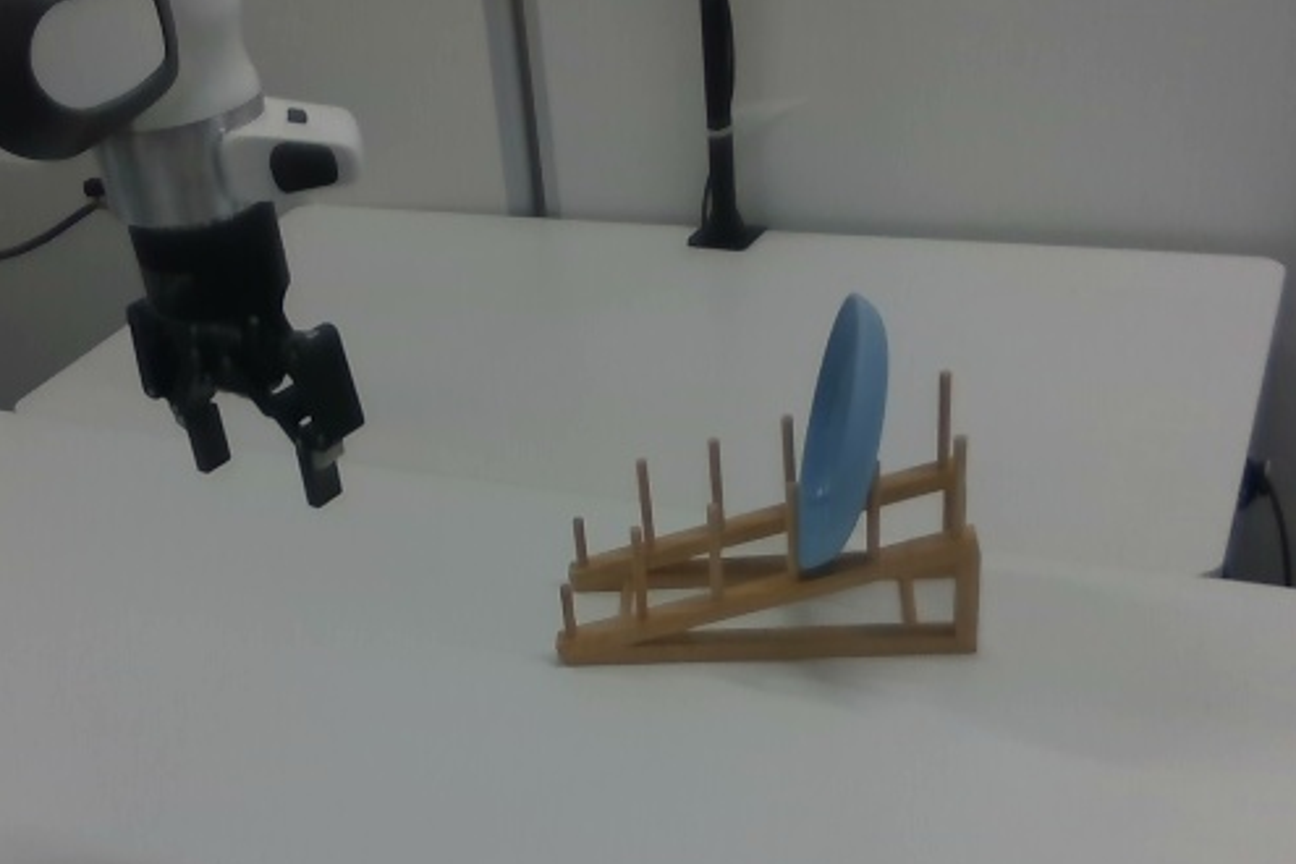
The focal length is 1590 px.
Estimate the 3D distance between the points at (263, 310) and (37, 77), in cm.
18.5
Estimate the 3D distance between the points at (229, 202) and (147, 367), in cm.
15.4
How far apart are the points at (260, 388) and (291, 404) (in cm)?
1.9
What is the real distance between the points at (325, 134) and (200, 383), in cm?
17.5
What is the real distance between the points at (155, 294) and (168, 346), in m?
0.09
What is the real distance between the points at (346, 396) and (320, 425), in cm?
2.1
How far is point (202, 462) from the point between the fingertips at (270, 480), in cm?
4.5
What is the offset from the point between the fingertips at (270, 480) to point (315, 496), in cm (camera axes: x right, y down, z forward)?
3.0, 1.1, -4.0
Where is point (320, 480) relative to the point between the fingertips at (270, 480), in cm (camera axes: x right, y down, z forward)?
3.3, 0.2, -4.3
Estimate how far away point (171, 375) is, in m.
0.91
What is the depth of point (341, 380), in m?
0.82
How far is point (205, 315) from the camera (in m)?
0.81
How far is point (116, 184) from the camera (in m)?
0.78
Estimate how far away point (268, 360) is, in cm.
82.8
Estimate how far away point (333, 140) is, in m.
0.77
